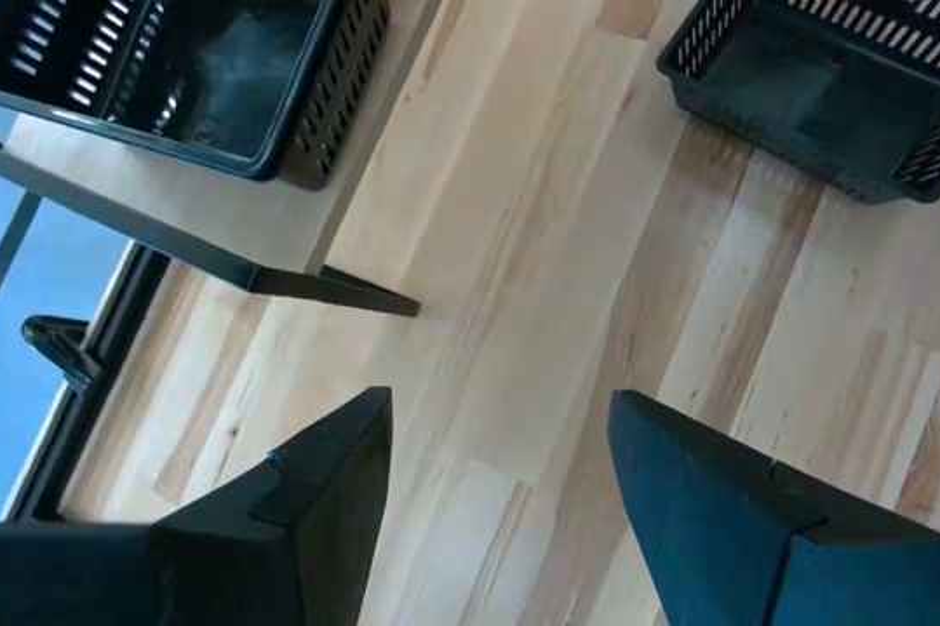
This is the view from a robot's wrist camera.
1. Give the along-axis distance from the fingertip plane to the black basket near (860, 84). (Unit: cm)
About 26.9 cm.
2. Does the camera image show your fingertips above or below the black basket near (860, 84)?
Below.
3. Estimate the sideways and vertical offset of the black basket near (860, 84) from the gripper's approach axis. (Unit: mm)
Right 231 mm and up 73 mm.
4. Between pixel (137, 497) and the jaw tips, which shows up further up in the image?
The jaw tips.
